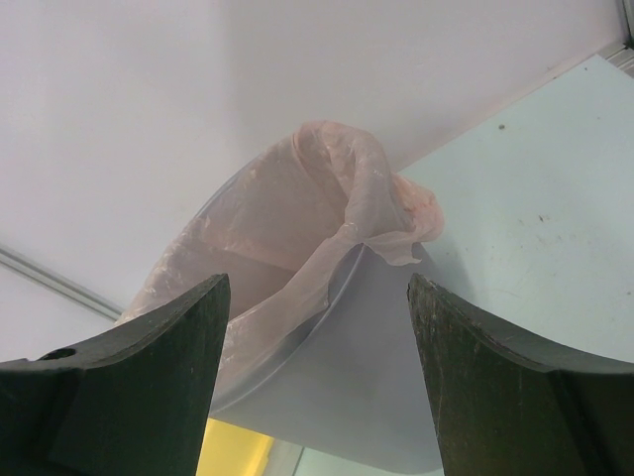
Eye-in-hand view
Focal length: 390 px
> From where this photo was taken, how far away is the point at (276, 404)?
9.0 inches
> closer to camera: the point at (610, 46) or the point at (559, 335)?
the point at (559, 335)
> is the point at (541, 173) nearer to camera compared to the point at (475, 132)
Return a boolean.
true
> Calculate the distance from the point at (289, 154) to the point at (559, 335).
12.0 inches
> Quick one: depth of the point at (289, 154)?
14.0 inches
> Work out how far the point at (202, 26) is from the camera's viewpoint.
21.4 inches
